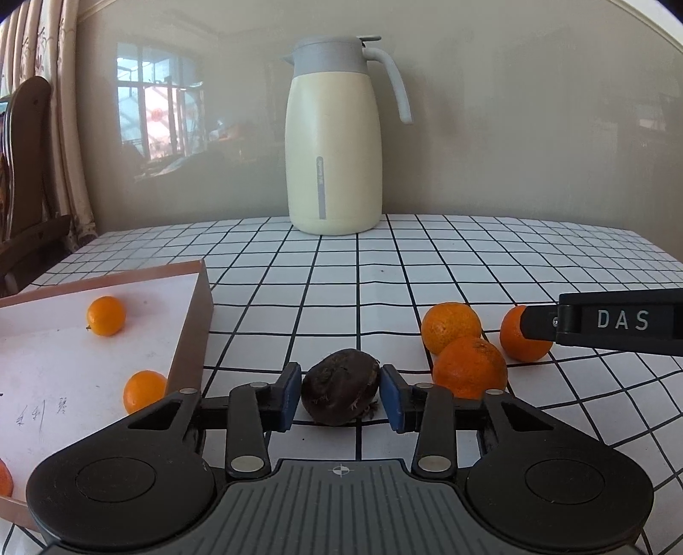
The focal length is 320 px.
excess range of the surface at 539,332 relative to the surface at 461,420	3.6 cm
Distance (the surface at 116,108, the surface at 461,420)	72.8 cm
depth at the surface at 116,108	43.6 cm
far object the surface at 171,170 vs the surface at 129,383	the surface at 171,170
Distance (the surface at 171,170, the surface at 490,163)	57.3 cm
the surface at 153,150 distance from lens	48.5 cm
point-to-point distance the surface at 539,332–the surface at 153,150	64.2 cm
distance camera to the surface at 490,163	47.3 cm
